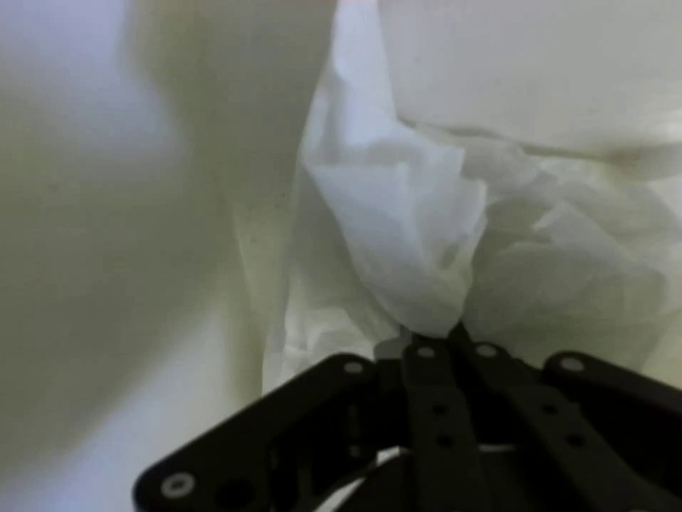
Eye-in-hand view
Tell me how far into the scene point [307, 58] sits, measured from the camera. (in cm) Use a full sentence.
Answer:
The camera is separated from point [307, 58] by 15.1 cm.
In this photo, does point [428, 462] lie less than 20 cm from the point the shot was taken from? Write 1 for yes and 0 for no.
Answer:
1
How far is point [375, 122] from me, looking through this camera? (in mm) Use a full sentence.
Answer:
In this image, the depth of point [375, 122] is roughly 144 mm.
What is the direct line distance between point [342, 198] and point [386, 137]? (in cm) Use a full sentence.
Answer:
The real-world distance between point [342, 198] and point [386, 137] is approximately 2.1 cm.
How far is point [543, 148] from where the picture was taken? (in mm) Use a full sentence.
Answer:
The z-distance from the camera to point [543, 148] is 143 mm.
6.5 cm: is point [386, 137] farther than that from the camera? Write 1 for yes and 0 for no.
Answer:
1
